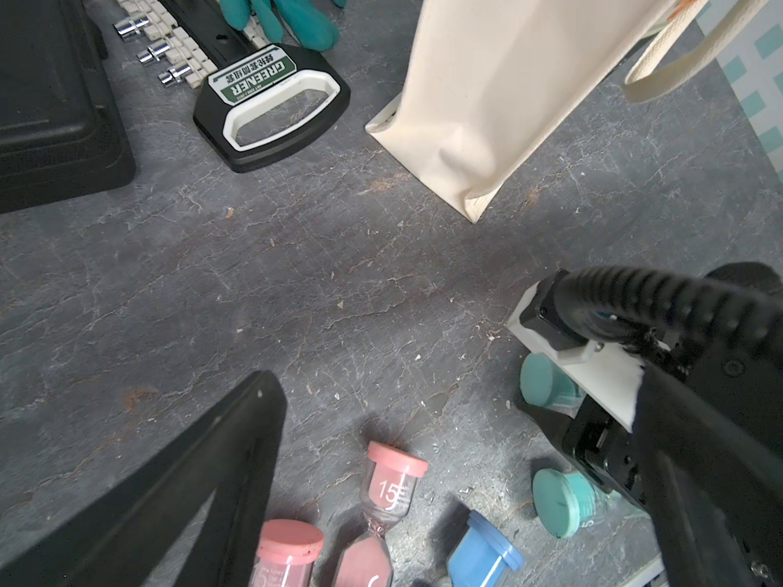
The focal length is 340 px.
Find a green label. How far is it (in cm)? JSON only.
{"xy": [269, 67], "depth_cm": 29.8}
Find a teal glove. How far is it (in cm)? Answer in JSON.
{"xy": [316, 32], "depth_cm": 31.2}
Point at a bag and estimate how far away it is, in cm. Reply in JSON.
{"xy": [507, 62], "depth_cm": 21.5}
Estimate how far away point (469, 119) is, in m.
0.257
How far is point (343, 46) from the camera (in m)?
0.341
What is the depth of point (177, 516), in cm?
6.2
